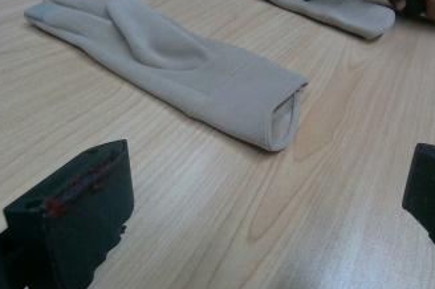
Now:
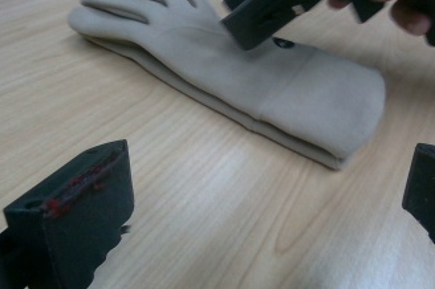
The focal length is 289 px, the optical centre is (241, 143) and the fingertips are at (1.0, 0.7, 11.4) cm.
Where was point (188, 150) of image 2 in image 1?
[160, 145]
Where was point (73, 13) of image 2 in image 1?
[32, 9]
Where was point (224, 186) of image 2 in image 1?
[197, 179]
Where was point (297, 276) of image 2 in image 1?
[270, 261]
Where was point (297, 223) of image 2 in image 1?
[269, 212]
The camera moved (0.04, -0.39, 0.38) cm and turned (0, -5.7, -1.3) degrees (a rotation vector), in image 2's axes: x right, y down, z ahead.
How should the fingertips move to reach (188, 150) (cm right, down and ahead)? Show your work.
In image 1: (160, 145)
Lens distortion: small
Corrected for the turn = (160, 145) rotated by (0, 5.7, 1.3) degrees = (190, 143)
Parallax in y = 143 − 150 = -7 px, too small to triangulate
Estimated depth ≈ 16.9 cm
Right of the camera = (x − centre x) × depth / focal length = (188 − 241) × 16.9 / 289 = -3.1 cm
Down from the camera = (y − centre y) × depth / focal length = (150 − 143) × 16.9 / 289 = 0.4 cm
From the fingertips = (right, down, depth) − fingertips = (-3.1, 0.4, 16.9) − (1.0, 0.7, 11.4) = (-4.1, -0.3, 5.5) cm
If I closed now, would that point be between the fingertips? no
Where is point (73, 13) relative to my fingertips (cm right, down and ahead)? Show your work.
In image 1: (32, 9)
Lens distortion: small
Corrected for the turn = (32, 9) rotated by (0, 5.7, 1.3) degrees = (76, 13)
Parallax in x = 76 − 73 = 3 px, too small to triangulate
Estimated depth ≈ 22.7 cm
Right of the camera ≈ -13.4 cm
Down from the camera ≈ -10.3 cm
From the fingertips = (right, down, depth) − fingertips = (-13.4, -10.3, 22.7) − (1.0, 0.7, 11.4) = (-14.4, -11.0, 11.3) cm
If I closed now, would that point be between the fingertips? no
